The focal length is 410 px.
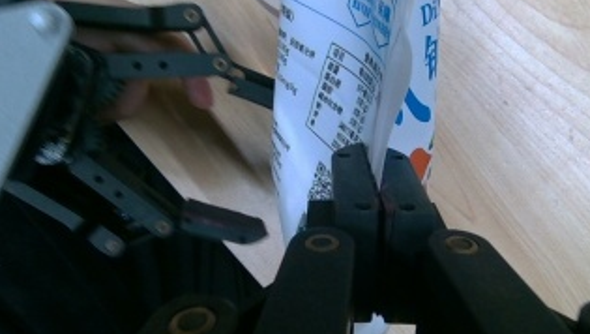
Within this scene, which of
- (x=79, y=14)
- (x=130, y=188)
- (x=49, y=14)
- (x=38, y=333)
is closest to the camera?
(x=49, y=14)

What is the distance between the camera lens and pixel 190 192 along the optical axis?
0.904 ft

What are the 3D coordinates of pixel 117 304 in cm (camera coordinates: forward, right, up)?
(29.8, -12.4, -9.7)

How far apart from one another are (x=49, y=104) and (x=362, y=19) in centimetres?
12.3

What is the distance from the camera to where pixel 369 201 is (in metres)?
0.083

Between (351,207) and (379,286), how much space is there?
1.8 cm

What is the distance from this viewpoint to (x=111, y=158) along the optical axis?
0.604 feet

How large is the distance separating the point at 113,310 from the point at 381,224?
10.67 inches

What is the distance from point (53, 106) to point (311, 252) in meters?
0.140

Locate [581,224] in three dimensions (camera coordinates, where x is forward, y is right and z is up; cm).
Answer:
(24.5, 18.4, -3.7)

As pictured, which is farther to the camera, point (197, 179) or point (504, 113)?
point (197, 179)

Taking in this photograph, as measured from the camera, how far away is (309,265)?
6.7 centimetres

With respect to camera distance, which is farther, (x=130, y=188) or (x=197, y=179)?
(x=197, y=179)

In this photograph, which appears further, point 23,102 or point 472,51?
point 472,51

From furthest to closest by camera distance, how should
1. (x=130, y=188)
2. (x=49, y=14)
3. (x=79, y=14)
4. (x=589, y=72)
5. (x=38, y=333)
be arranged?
(x=38, y=333) → (x=589, y=72) → (x=130, y=188) → (x=79, y=14) → (x=49, y=14)

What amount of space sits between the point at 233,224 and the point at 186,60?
0.077 m

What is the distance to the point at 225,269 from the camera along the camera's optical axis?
1.054 feet

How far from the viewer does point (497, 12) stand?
23.9cm

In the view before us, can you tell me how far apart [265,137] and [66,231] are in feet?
0.499

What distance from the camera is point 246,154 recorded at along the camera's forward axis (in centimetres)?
26.8

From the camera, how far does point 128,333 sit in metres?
0.298

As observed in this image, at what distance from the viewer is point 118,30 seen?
0.173 m

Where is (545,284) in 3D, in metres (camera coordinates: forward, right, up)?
(0.251, 0.164, -0.077)
